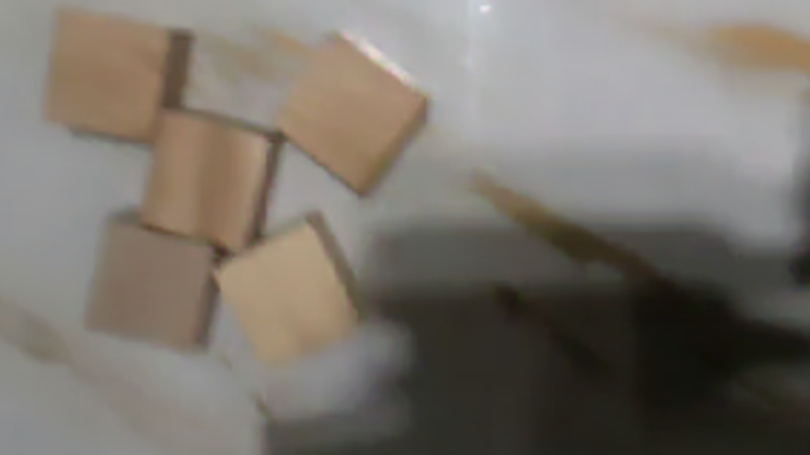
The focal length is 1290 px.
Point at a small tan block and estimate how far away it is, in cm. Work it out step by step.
Pixel: (353, 115)
Edge pixels: (302, 74), (401, 148)
Span in pixels = √((401 - 302)² + (148 - 74)²) = 124 px
True span ≈ 3.1 cm
Distance from the camera = focal length × true span / span in pixels = 1290 × 3.1 / 124 = 32.2 cm
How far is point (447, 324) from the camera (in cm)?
35.8
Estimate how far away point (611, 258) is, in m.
0.353
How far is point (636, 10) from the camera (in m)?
0.346
